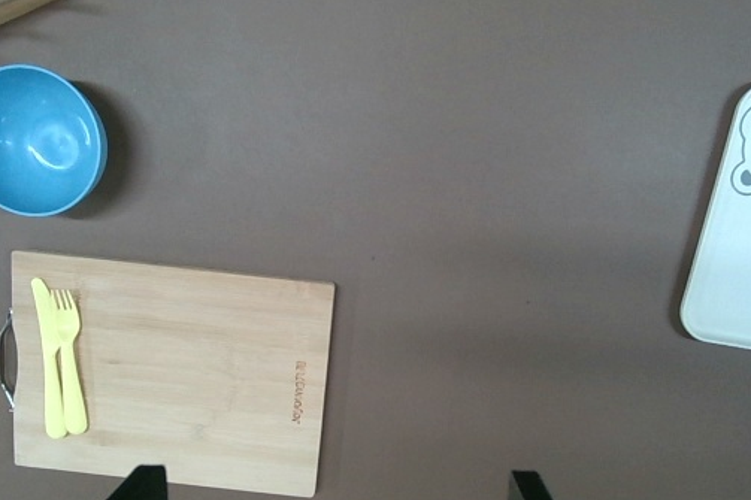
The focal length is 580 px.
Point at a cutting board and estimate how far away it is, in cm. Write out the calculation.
Position in the image: (202, 363)
Opposite edges: (19, 358), (324, 390)
Span in the image = √((324 - 19)² + (390 - 358)²) = 307 px
Real span ≈ 32.3 cm
Depth = focal length · real span / span in the image = 580 · 32.3 / 307 = 61.0 cm
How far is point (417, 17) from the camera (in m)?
0.552
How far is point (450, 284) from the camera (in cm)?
60.0
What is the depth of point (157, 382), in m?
0.607
